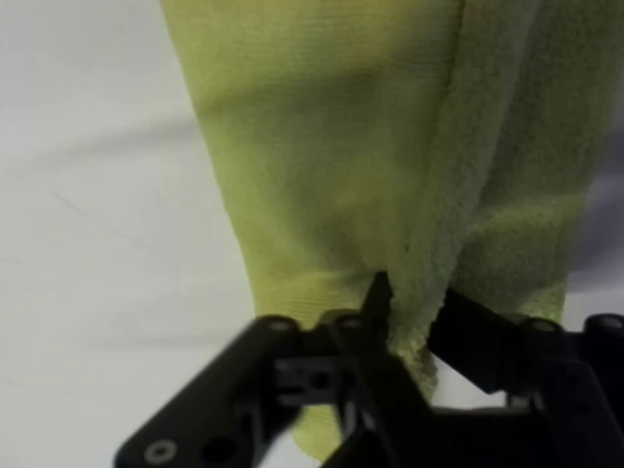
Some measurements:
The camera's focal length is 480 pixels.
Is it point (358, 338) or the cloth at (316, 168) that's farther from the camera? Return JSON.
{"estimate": "cloth at (316, 168)"}

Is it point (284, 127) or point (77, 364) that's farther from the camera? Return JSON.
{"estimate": "point (77, 364)"}

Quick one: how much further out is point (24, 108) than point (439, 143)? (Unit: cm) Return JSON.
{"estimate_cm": 4.1}

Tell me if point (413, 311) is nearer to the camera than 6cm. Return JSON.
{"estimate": false}

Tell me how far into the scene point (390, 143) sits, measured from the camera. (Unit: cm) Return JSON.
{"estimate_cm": 14.0}

